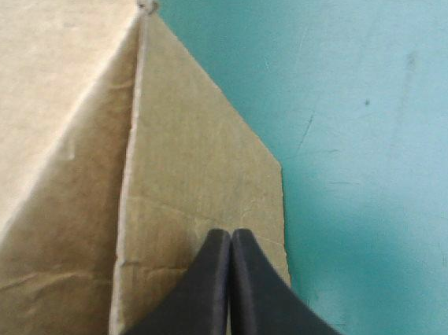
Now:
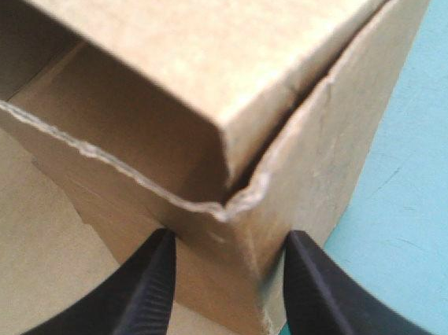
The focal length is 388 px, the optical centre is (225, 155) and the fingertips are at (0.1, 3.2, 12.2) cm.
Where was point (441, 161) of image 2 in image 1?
[346, 93]
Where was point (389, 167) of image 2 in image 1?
[303, 119]
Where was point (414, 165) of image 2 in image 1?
[324, 107]
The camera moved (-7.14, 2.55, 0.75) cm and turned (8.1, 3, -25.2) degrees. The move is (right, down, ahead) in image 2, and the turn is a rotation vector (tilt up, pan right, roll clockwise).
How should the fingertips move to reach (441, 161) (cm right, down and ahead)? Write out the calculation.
Match in image 1: (346, 93)
Lens distortion: small
With the camera's turn undone = (346, 93) rotated by (-8.1, -3, 25.2) degrees = (327, 199)
Disparity in x = 327 − 441 = -114 px
Pixels from centre = 327 − 225 = 102 px
Depth = (focal length × move right − pixels from centre × move ahead) ÷ disparity = (388 × (-7.14) − 102 × 0.75) ÷ (-114) = (-2770.32 − 76.5) ÷ (-114) = -2846.82 ÷ (-114) = 25.0 cm
Right of the camera ≈ 13.7 cm
Down from the camera ≈ 0.4 cm
From the fingertips = (right, down, depth) − fingertips = (13.7, 0.4, 25.0) − (0.1, 3.2, 12.2) = (13.6, -2.8, 12.8) cm
Between the fingers? no
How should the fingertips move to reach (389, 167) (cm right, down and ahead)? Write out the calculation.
Match in image 1: (303, 119)
Lens distortion: small
With the camera's turn undone = (303, 119) rotated by (-8.1, -3, 25.2) degrees = (279, 204)
Disparity in x = 279 − 389 = -110 px
Pixels from centre = 279 − 225 = 54 px
Depth = (focal length × move right − pixels from centre × move ahead) ÷ disparity = (388 × (-7.14) − 54 × 0.75) ÷ (-110) = (-2770.32 − 40.5) ÷ (-110) = -2810.82 ÷ (-110) = 25.6 cm
Right of the camera ≈ 10.6 cm
Down from the camera ≈ 0.8 cm
From the fingertips = (right, down, depth) − fingertips = (10.6, 0.8, 25.6) − (0.1, 3.2, 12.2) = (10.5, -2.4, 13.4) cm
Between the fingers? no
